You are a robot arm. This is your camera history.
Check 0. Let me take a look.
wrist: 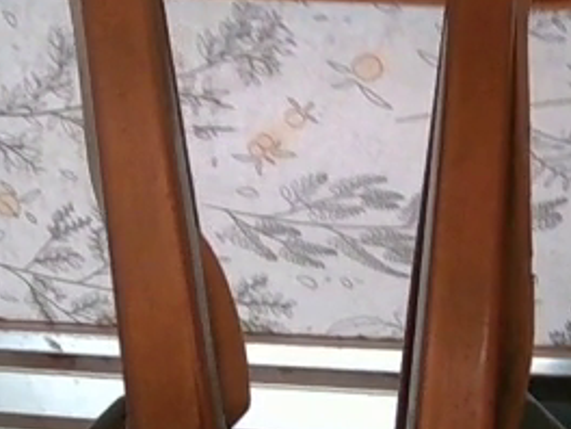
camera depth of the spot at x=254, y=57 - 24.8 cm
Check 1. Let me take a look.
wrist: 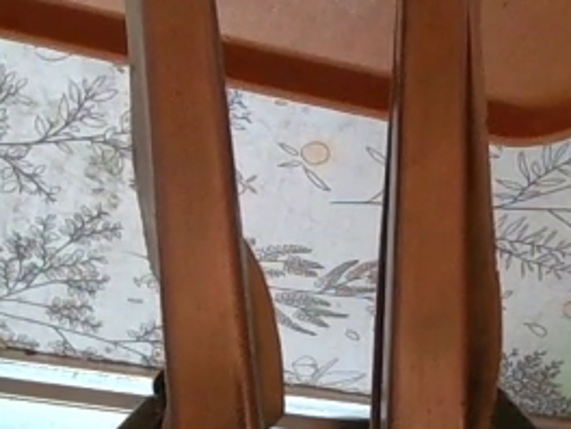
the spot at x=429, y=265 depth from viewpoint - 8.2 cm
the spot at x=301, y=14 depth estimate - 22.8 cm
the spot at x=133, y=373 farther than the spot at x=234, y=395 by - 22.7 cm
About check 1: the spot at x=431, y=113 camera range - 8.4 cm
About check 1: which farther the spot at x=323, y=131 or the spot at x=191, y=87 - The spot at x=323, y=131
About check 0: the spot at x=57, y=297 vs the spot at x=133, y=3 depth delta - 22.3 cm
